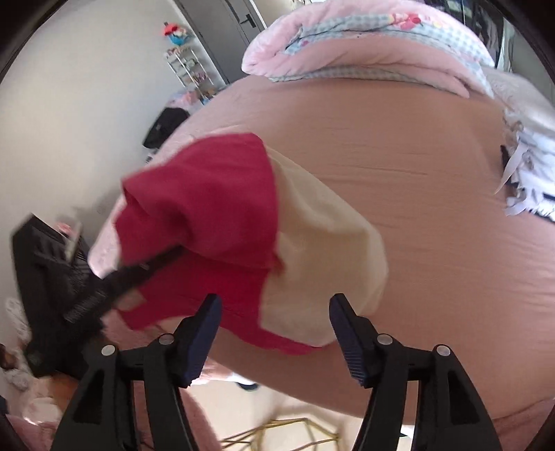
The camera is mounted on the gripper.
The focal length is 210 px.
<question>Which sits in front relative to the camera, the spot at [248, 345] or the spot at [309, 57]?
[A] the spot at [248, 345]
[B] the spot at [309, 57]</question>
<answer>[A]</answer>
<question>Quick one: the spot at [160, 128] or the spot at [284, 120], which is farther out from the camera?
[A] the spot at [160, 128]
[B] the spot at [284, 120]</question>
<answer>[A]</answer>
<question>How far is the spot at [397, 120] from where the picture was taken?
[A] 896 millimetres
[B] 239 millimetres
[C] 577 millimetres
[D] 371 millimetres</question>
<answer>[D]</answer>
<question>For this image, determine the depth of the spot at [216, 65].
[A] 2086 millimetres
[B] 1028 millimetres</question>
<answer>[A]</answer>
